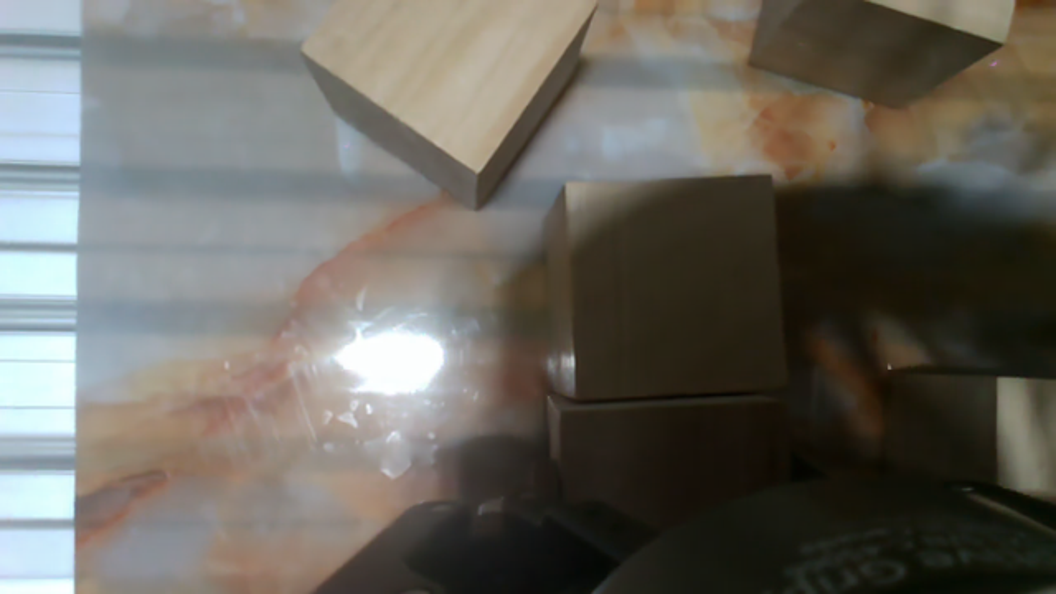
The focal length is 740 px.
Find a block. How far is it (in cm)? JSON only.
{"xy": [662, 246], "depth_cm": 20.7}
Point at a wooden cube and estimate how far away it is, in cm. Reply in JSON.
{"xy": [878, 50], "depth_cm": 24.2}
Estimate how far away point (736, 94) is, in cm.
27.3
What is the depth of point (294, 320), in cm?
25.3
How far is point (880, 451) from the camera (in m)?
0.267
